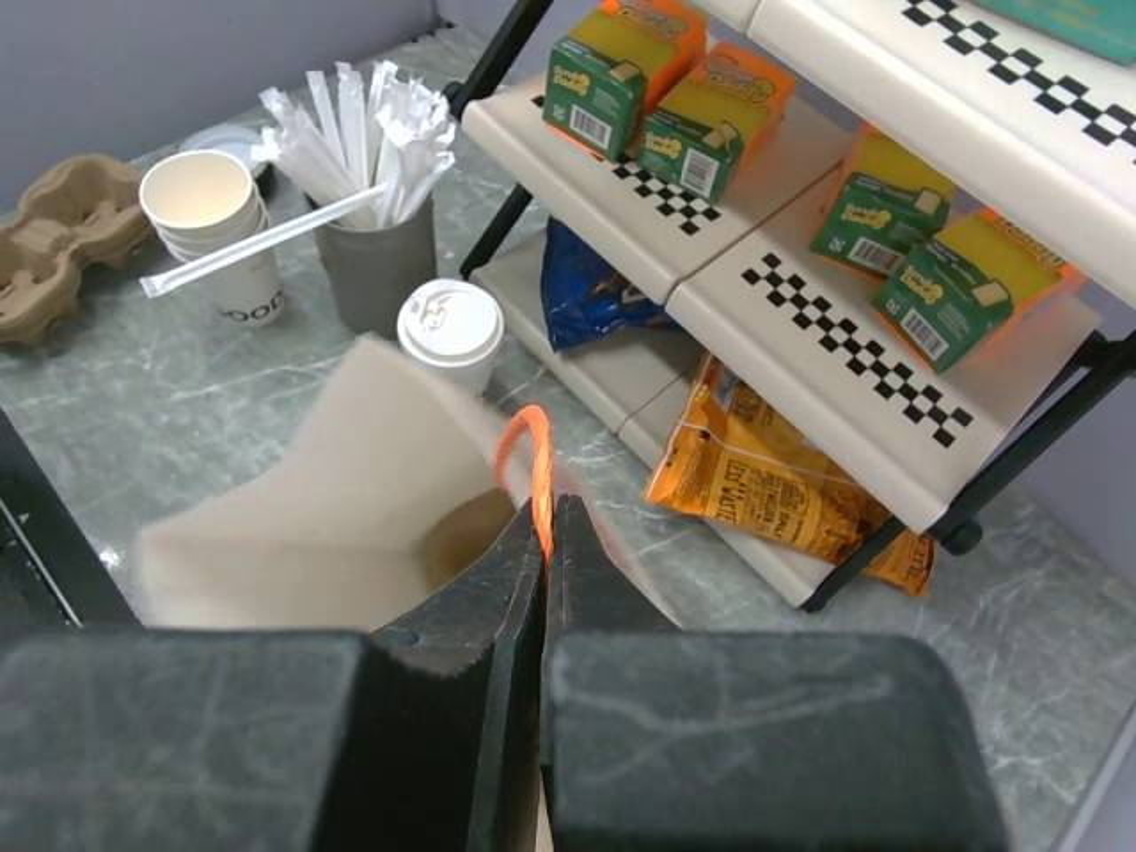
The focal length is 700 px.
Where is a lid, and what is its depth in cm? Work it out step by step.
Pixel: (451, 323)
Endpoints: (400, 323), (503, 323)
Size in pixels = 503 - 400 = 103 px
Real size ≈ 8.6 cm
Distance from the camera = focal length * real size / size in pixels = 700 * 8.6 / 103 = 58.4 cm
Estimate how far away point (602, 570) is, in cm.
10.0
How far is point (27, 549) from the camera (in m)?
0.576
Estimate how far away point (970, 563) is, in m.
0.673
